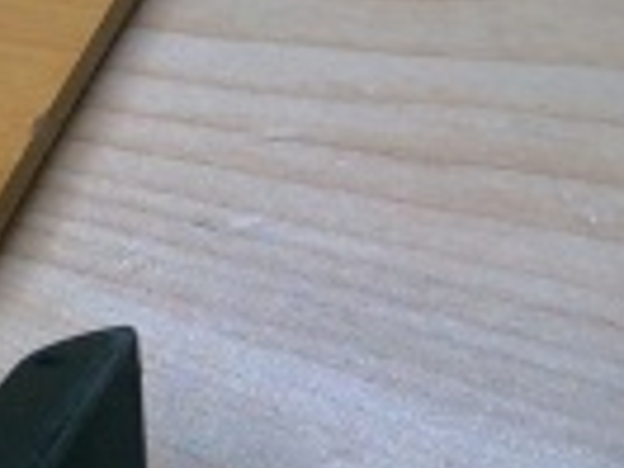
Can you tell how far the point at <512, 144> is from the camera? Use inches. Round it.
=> Roughly 5 inches.
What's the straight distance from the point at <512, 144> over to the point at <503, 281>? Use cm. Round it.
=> Close to 2 centimeters.
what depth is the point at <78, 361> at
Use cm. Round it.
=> Somewhere near 9 centimeters.
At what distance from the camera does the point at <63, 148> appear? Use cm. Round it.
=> Close to 14 centimeters.
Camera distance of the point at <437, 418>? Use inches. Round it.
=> 4 inches from the camera.
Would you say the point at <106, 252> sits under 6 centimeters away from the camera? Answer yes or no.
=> No.
